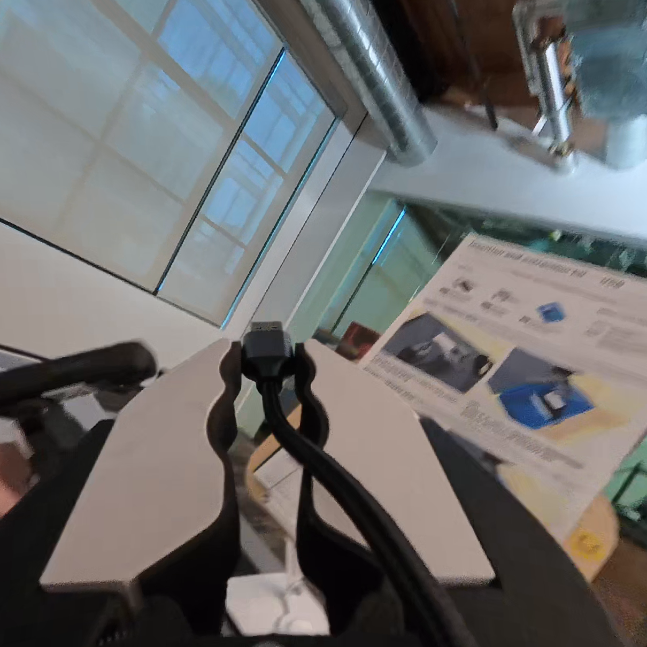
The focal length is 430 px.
farther one between the spot at (12,87) and the spot at (169,322) ... the spot at (169,322)
Distance (the spot at (191,494), the spot at (608,371)) ... 0.48 m
camera depth of the spot at (191,494) ... 0.07 m
lens-to-spot at (608,371) distance ... 0.45 m
depth of the spot at (431,292) ... 0.60 m
